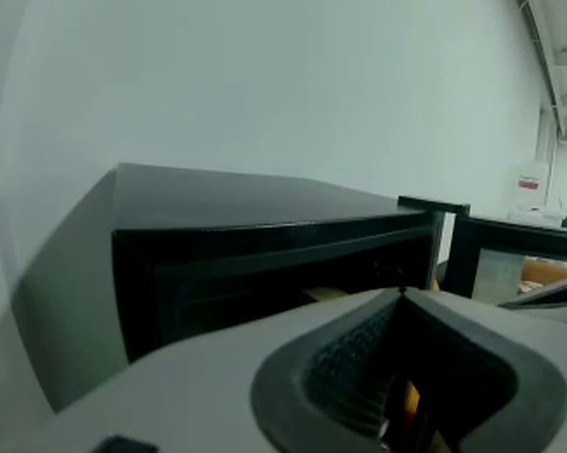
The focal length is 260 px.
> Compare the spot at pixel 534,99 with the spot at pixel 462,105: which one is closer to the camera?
spot at pixel 462,105
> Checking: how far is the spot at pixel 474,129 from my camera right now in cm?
102.7
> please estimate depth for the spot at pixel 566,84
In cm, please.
190.8
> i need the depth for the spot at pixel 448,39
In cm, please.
72.4
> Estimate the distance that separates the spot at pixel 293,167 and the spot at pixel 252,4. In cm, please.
35.2
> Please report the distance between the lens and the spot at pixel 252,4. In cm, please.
41.9
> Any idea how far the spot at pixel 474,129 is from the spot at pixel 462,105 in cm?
21.9
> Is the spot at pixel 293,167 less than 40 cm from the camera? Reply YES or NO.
NO.
